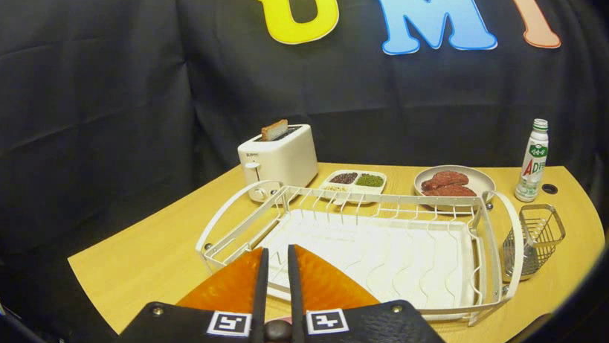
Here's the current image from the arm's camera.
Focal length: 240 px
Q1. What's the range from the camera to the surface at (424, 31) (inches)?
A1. roughly 21.4 in

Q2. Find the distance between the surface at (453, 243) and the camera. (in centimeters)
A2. roughly 34.1 cm

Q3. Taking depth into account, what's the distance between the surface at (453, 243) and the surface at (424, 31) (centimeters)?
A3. roughly 64.6 cm

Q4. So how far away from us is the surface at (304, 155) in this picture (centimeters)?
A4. roughly 64.5 cm

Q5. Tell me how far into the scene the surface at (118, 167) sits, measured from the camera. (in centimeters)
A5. roughly 75.1 cm

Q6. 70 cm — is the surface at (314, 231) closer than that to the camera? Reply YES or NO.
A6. YES

